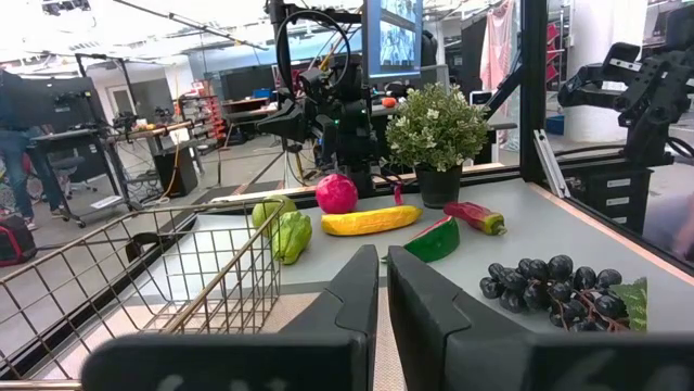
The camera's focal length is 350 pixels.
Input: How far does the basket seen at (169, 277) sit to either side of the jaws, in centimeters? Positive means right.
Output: -24.5
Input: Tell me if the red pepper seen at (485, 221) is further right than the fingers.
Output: Yes.
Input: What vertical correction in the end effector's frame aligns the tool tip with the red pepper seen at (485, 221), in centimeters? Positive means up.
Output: -11.5
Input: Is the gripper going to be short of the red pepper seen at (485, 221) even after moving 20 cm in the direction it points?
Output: Yes.
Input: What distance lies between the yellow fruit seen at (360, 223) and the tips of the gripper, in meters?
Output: 0.363
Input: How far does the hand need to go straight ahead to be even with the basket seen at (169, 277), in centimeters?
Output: 29.4
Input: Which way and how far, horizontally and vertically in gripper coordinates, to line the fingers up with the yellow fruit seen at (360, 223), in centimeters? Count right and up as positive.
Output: (0.3, -13.6)
